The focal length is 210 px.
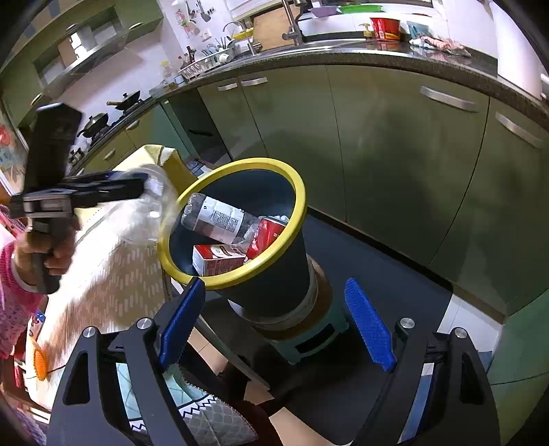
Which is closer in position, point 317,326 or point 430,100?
point 430,100

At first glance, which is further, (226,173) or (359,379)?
(359,379)

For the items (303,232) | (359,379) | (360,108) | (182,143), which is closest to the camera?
(360,108)

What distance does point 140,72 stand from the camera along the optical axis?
59.24 inches

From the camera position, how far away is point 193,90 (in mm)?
955

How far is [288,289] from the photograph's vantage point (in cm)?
34.4

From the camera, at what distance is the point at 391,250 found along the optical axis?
0.83 meters

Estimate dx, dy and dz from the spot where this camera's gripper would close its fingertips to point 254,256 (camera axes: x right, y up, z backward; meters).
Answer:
(-0.027, -0.008, -0.181)

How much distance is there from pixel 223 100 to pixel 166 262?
0.88 meters

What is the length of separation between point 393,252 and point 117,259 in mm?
954

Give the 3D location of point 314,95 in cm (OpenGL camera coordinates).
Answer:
(12.1, 37.8, -52.3)

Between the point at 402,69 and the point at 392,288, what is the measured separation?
2.635ft

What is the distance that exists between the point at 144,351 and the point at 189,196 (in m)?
0.34

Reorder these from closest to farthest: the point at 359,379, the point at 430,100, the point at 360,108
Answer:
the point at 430,100 → the point at 360,108 → the point at 359,379

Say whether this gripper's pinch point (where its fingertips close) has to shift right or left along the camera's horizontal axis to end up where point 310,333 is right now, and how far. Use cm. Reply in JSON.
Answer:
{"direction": "right", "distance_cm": 9.9}

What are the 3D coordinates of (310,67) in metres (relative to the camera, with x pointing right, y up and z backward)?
(0.102, 0.430, -0.447)

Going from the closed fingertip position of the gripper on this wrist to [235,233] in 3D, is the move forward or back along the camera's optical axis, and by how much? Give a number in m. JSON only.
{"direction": "forward", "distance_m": 0.201}

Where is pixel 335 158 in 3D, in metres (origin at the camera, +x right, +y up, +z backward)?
(0.211, 0.228, -0.669)

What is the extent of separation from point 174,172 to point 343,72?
21.14 inches

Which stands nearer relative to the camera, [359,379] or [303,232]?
[359,379]

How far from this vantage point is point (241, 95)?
2.456ft

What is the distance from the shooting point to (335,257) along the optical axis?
3.120 ft

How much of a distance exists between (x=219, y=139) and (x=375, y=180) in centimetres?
99.0

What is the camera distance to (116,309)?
0.577 feet

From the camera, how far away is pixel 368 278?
0.84m

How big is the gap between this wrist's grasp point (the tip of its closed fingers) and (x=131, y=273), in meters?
0.20

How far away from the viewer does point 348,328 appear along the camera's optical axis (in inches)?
28.13
